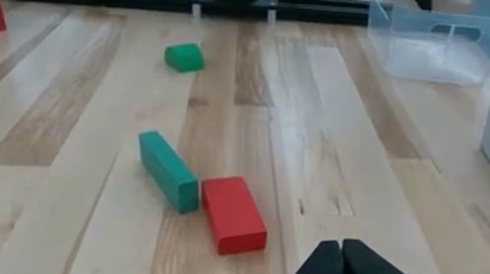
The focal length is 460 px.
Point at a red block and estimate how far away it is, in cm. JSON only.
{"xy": [237, 224], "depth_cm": 28.7}
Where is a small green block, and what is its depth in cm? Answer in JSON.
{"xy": [183, 55], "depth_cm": 50.1}
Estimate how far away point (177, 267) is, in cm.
27.1
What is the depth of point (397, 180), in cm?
37.3
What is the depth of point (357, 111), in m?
0.468
